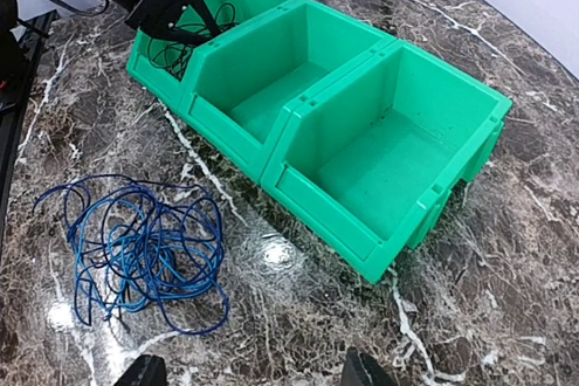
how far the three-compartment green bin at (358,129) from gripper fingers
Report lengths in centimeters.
29.7 cm
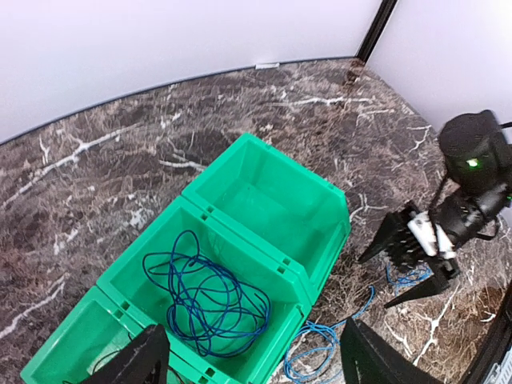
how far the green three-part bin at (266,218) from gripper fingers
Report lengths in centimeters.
27.1 cm
